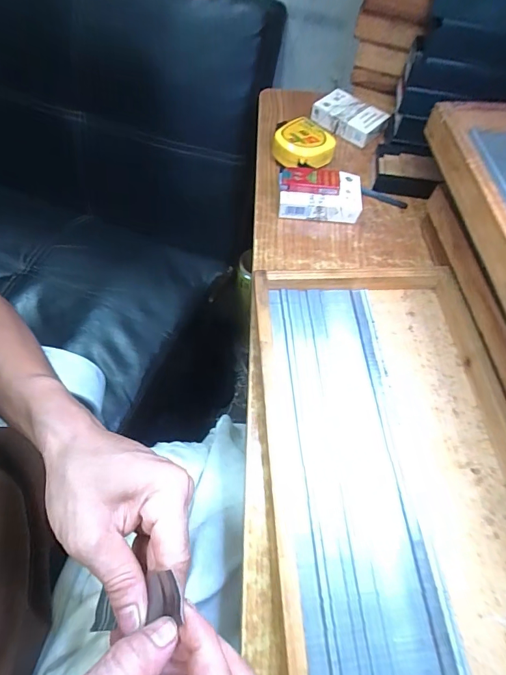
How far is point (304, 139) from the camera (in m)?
0.465
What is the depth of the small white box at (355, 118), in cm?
52.2
